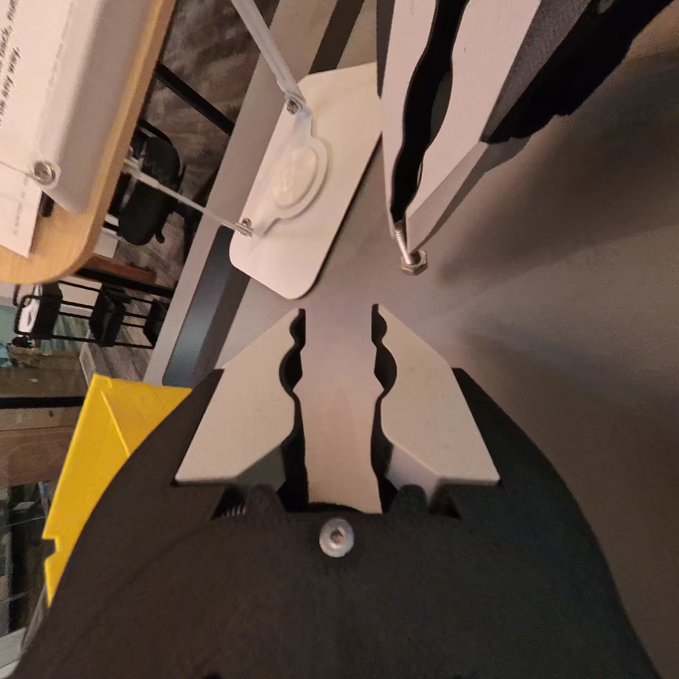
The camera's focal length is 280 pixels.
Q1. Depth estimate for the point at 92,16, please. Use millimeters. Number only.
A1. 134

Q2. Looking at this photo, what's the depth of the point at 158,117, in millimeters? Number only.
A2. 2974

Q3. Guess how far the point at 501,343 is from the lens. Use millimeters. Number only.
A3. 169

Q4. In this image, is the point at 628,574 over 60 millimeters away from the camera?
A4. yes

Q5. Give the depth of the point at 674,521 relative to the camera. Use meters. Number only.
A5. 0.120

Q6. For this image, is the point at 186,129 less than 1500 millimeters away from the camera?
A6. no

